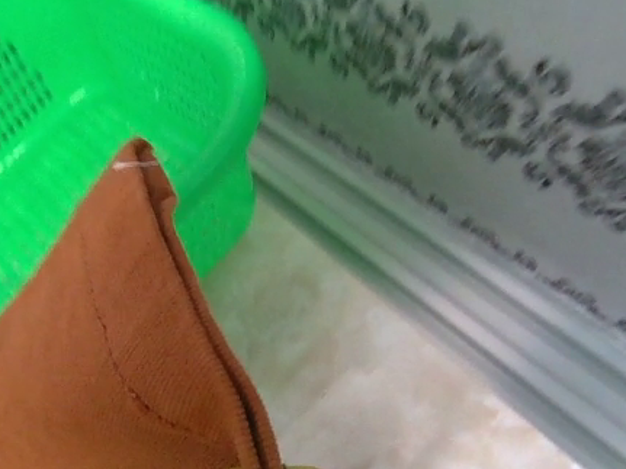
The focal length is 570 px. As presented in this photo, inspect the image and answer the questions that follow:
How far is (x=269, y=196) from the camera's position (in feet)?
1.123

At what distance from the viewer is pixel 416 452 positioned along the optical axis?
0.247 meters

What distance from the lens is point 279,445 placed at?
0.862 feet

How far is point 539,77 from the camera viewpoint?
0.204 meters

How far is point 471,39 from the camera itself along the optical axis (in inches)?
8.46

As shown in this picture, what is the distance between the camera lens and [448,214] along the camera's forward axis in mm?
338

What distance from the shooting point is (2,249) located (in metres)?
0.370

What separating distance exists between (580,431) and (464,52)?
160 millimetres

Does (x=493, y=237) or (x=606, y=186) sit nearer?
(x=606, y=186)

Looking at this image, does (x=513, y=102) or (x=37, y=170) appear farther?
(x=37, y=170)

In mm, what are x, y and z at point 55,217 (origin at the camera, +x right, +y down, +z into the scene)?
(-171, -12, 370)

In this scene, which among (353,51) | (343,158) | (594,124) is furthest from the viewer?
(343,158)

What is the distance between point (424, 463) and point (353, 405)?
4.1cm

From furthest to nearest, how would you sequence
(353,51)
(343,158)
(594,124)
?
(343,158) > (353,51) > (594,124)

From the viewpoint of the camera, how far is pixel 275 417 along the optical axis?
27.0 centimetres

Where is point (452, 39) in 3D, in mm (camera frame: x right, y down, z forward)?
(51, -72, 223)

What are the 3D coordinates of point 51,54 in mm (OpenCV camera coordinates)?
(-183, -126, 397)

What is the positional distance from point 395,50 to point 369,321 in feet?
0.411

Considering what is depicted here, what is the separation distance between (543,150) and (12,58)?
34.6 cm

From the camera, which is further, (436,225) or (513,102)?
(436,225)

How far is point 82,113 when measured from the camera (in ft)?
1.355

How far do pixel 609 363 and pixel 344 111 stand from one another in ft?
0.626

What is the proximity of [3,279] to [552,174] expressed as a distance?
0.324 meters
